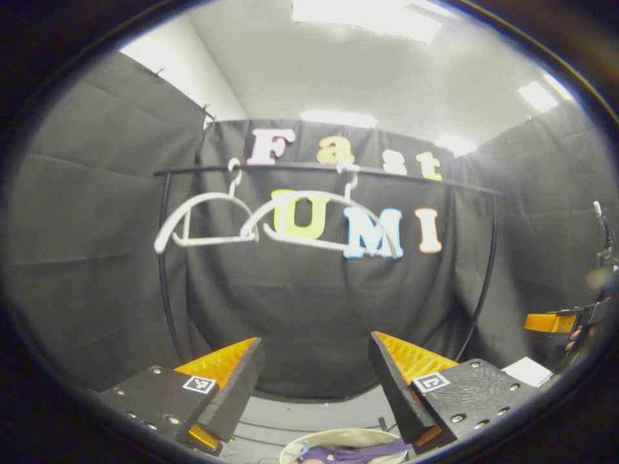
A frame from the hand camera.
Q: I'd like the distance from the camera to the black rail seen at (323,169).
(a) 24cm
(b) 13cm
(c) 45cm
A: c
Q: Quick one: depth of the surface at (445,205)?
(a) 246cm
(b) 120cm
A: b
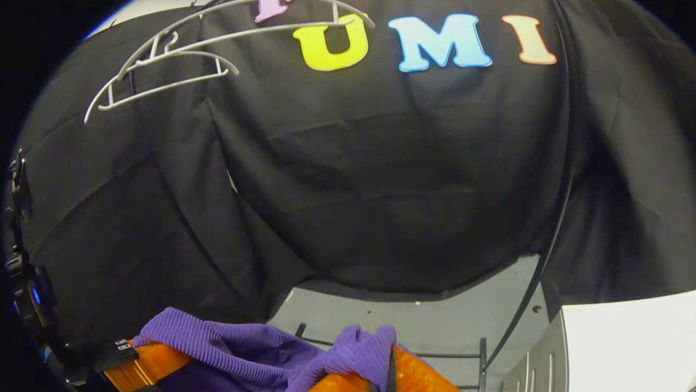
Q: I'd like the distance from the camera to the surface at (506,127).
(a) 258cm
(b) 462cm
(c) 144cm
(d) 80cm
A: d
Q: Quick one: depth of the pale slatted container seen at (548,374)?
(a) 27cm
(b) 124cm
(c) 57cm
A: a
